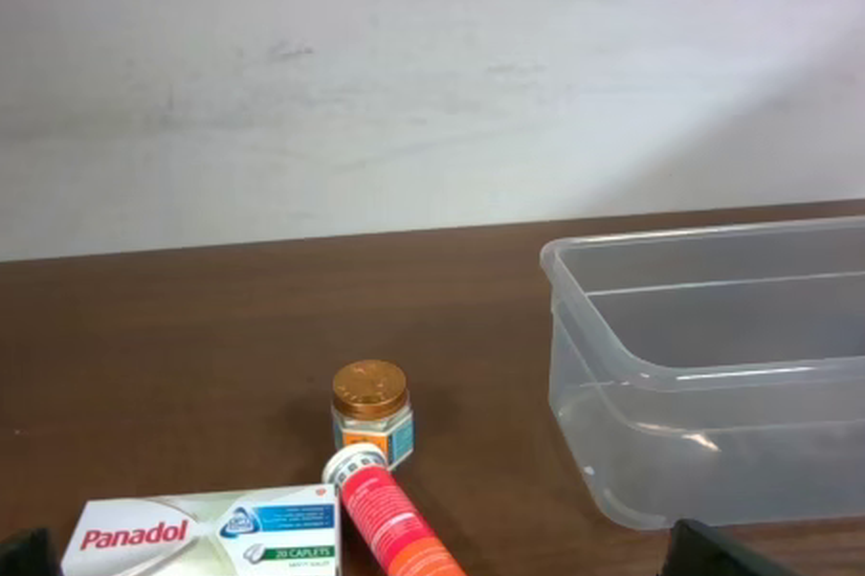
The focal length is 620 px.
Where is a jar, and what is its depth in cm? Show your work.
Position in the image: (372, 412)
Edge pixels: (334, 417), (410, 410)
Span in the image = √((410 - 334)² + (417 - 410)²) = 76 px
Physical span ≈ 4.0 cm
Depth = focal length × physical span / span in the image = 620 × 4.0 / 76 = 32.6 cm
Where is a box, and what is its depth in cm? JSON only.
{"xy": [219, 553], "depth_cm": 26.5}
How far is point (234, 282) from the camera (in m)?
0.55
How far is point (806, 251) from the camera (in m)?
0.34
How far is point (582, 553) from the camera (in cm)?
28.7
